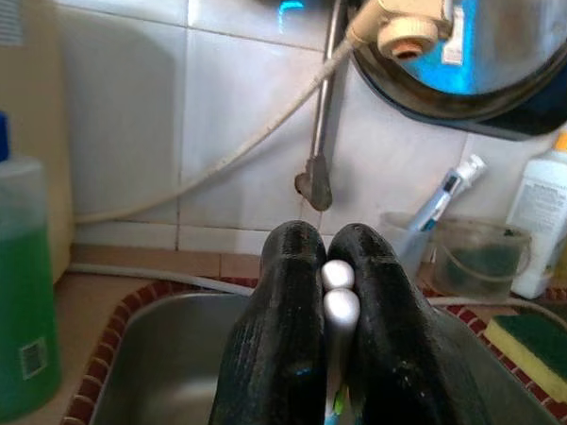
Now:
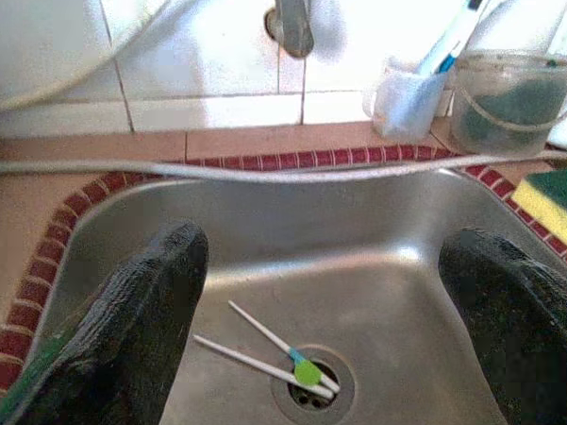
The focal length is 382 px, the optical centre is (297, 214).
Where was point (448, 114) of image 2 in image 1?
[432, 261]
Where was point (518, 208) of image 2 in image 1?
[490, 343]
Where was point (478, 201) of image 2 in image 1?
[458, 335]
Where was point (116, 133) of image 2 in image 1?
[164, 249]
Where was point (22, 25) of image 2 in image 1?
[121, 167]
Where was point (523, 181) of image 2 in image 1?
[491, 322]
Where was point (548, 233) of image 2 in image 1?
[515, 367]
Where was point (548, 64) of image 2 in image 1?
[505, 233]
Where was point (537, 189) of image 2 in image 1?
[503, 329]
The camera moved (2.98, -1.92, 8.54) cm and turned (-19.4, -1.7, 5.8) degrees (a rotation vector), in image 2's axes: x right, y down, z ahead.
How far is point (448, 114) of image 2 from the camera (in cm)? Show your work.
In image 1: (432, 261)
Lens distortion: small
Corrected for the turn = (432, 261) rotated by (19.4, 1.7, -5.8) degrees = (446, 115)
Disparity in x = 446 - 448 = -2 px, too small to triangulate
Depth ~ 41.4 cm
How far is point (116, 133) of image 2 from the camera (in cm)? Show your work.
In image 1: (164, 249)
Lens distortion: small
Corrected for the turn = (164, 249) rotated by (19.4, 1.7, -5.8) degrees = (172, 131)
Disparity in x = 172 - 116 = 56 px
Pixels from centre = 172 - 297 = -125 px
Depth = (focal length * move right - pixels from centre * move ahead) / disparity = (382 * 2.98 - (-125) * 8.54) / 56 = (1138.36 - (-1067.5)) / 56 = 2205.86 / 56 = 39.4 cm
